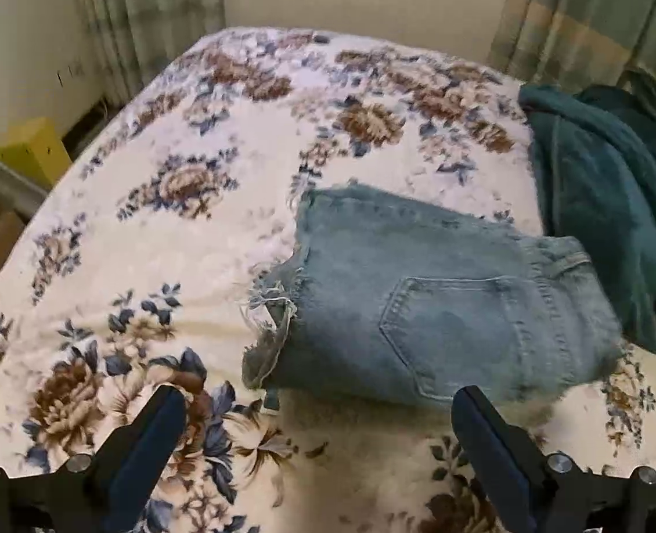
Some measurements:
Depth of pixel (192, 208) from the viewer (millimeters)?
620
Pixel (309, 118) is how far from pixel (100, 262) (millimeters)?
561
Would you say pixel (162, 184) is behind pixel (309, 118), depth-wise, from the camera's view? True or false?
false
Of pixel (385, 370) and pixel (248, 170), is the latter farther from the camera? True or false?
true
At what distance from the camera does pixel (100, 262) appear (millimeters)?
546
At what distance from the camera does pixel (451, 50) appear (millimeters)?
1249
